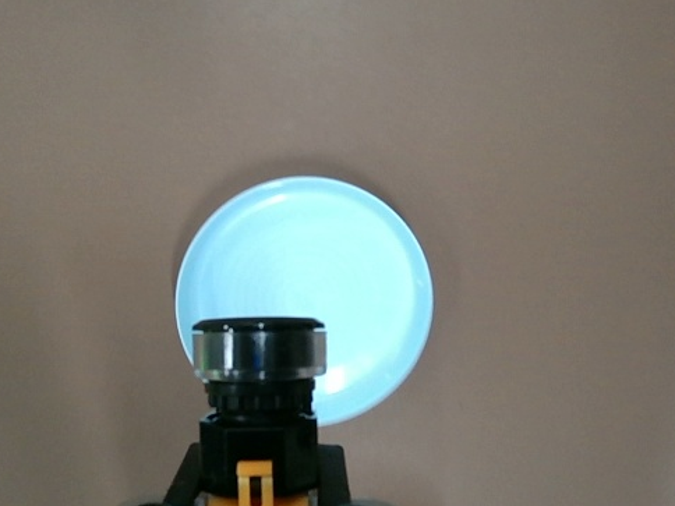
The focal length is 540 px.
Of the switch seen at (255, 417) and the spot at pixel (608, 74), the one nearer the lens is the switch seen at (255, 417).
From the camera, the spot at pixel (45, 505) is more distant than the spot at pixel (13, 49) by 5.8 centimeters.
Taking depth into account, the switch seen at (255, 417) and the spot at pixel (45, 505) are 38.5 centimeters apart.
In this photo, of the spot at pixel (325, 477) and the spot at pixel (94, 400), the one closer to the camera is the spot at pixel (325, 477).
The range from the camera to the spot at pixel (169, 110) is 36.7 centimeters.
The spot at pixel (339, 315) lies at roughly 40.7 centimeters from the camera.
